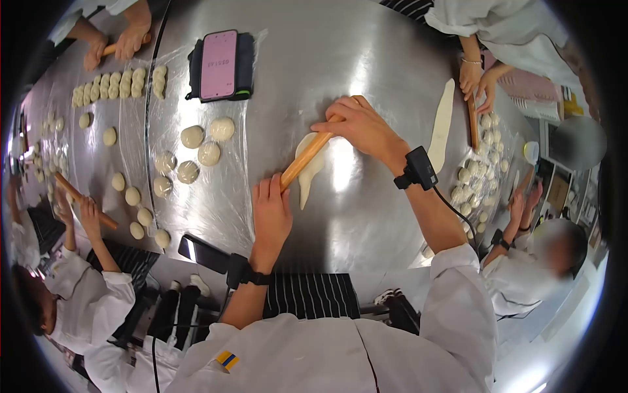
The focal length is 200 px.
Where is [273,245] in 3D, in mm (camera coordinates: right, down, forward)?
(-71, 95, 393)

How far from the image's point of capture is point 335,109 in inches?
14.17

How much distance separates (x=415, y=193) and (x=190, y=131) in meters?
0.481

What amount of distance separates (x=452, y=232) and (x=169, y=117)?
65.9 cm

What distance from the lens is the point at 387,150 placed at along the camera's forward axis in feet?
1.137

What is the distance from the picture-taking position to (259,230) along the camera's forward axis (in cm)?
39.7

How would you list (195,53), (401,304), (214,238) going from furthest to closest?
1. (401,304)
2. (214,238)
3. (195,53)

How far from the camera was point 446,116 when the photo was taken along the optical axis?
1.443 ft

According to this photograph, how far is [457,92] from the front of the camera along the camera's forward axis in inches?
16.60

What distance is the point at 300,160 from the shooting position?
1.346ft

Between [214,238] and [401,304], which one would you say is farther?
[401,304]

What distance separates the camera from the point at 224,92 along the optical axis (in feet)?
1.077

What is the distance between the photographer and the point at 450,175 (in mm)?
544

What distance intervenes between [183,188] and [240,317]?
0.323 metres

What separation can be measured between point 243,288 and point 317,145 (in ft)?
1.087

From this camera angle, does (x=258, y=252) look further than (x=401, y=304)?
No

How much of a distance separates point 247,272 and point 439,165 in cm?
57.9

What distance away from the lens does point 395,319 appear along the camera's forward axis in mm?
1651

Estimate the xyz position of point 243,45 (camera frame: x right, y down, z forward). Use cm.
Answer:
(-13.1, -30.9, 30.2)

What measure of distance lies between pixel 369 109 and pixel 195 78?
358 millimetres

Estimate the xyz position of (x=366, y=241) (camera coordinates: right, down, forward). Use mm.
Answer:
(179, 131, 592)

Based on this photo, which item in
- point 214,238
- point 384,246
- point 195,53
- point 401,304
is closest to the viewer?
point 195,53

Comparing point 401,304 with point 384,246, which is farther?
point 401,304
